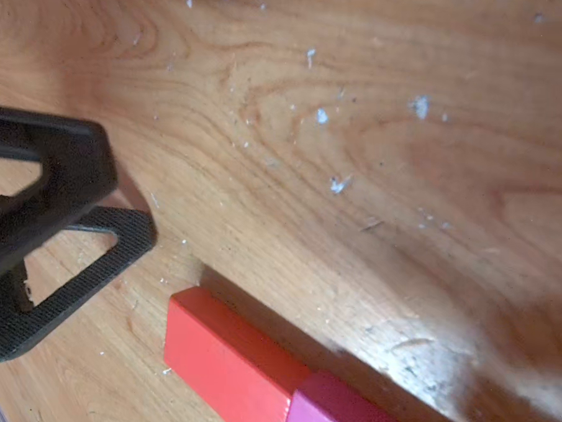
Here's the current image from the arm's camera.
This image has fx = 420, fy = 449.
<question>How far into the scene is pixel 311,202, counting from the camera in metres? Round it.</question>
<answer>0.13 meters</answer>
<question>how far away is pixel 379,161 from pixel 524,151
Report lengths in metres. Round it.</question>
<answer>0.03 meters</answer>
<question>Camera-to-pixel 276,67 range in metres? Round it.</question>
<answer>0.13 meters</answer>
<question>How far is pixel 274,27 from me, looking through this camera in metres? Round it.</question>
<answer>0.13 meters</answer>
